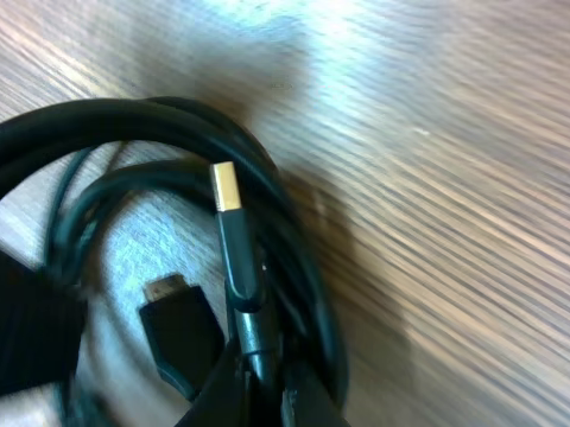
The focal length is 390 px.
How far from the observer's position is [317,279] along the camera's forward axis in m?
0.098

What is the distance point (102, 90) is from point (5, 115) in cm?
6.0

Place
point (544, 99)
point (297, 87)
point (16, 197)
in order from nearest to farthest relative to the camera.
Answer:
1. point (544, 99)
2. point (297, 87)
3. point (16, 197)

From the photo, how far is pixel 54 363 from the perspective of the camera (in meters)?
0.069

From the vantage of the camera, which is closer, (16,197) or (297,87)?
(297,87)

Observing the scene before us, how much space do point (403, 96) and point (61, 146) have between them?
9.0cm

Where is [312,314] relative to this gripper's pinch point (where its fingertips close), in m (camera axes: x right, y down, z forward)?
(0.012, -0.009, 0.003)

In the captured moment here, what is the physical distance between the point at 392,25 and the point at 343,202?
50 millimetres

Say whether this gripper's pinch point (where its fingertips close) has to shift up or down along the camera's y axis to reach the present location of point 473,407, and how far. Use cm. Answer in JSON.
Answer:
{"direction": "down", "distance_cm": 1.7}

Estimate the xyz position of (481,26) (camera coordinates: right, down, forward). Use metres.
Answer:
(0.049, -0.047, 0.097)

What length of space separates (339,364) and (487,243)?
4.9 cm

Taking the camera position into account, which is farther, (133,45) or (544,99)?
(133,45)

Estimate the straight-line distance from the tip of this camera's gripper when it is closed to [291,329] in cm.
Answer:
0.9

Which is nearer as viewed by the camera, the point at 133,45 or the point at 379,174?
the point at 379,174

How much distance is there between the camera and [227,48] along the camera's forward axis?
0.405 feet

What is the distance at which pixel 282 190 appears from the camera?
0.333ft

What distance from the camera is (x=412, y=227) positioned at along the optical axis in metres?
0.107

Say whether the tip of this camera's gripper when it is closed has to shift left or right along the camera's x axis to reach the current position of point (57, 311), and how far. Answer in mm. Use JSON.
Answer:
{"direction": "left", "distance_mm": 37}

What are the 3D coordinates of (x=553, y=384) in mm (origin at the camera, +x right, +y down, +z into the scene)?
(66, 42, 97)

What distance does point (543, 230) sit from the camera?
9.6cm

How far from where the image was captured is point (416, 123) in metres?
0.104

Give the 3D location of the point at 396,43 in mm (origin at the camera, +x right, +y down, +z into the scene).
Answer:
(30, -46, 105)

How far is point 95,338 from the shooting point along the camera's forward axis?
155 millimetres

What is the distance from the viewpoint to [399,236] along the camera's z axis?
10.8 centimetres

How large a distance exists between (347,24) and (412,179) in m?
0.048

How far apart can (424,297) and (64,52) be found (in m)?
0.160

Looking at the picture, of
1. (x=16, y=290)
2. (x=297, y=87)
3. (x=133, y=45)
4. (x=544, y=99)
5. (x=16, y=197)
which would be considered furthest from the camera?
(x=16, y=197)
